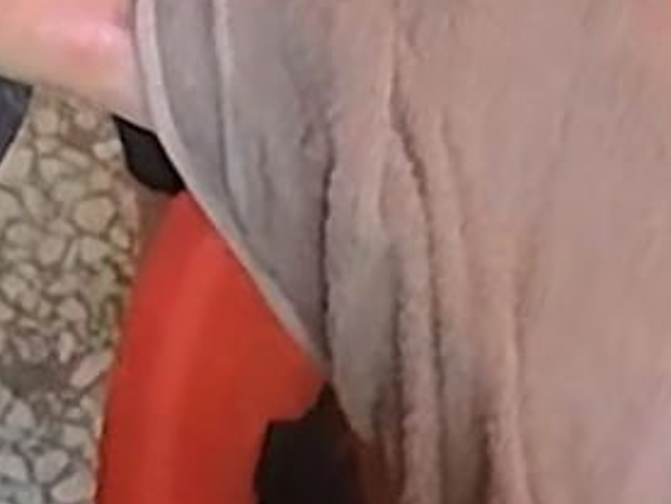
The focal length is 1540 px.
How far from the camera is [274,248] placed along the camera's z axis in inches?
19.71

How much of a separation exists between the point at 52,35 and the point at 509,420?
0.604ft

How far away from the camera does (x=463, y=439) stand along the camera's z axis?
1.637 ft

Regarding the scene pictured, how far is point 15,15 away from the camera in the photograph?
45.7 centimetres

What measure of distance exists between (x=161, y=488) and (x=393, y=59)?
8.76 inches

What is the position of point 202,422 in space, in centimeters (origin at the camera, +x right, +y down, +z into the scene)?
(-5.2, 6.8, 62.1)

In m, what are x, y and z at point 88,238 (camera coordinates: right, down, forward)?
(-0.144, -0.008, 0.926)

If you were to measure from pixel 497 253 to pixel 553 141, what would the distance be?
40mm

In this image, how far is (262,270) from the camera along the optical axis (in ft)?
1.691

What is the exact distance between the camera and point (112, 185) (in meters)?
0.950

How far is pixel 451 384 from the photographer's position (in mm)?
491

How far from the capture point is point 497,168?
483 millimetres

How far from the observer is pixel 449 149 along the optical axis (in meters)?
0.478

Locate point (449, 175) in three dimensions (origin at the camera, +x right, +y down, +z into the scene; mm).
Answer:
(35, -24, 477)

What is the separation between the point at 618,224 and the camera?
1.622 feet

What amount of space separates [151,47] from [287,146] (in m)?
0.050

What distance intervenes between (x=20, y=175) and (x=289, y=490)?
35.5 cm
